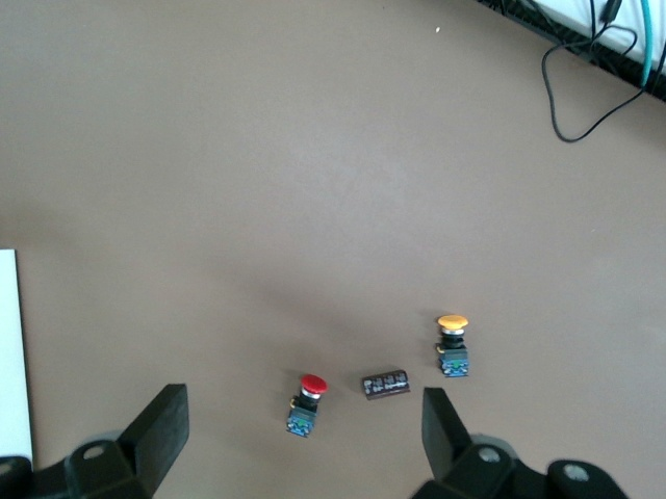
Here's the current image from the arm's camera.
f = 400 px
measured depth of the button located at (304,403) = 55.6 centimetres.
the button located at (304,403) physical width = 3.6 centimetres.
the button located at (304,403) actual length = 8.4 centimetres.
